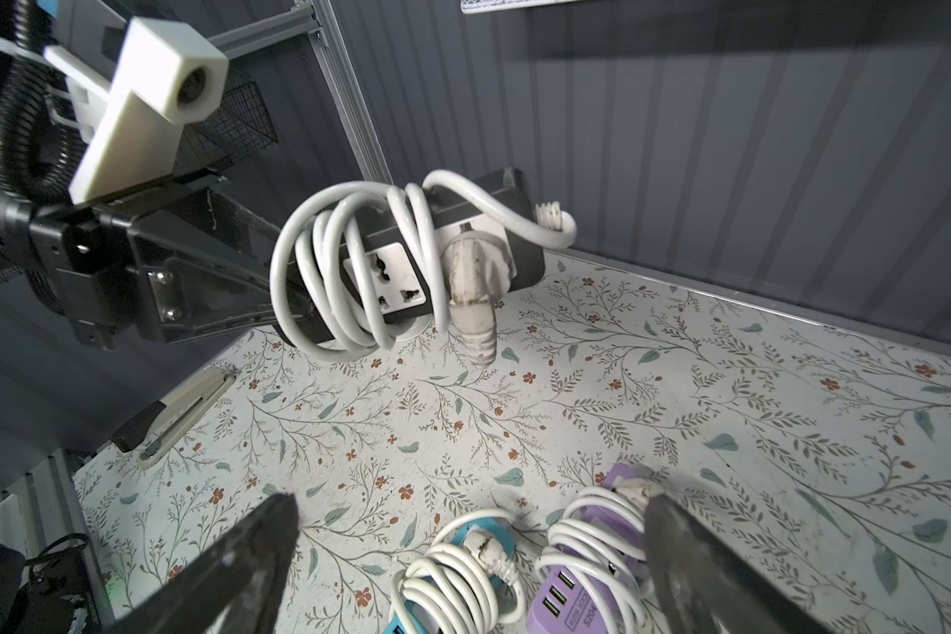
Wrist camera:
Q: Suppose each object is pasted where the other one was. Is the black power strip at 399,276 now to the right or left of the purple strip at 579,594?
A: right
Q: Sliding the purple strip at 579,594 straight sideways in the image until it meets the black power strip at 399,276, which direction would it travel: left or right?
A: left
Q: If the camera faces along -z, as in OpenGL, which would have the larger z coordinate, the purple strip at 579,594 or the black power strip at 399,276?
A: the black power strip
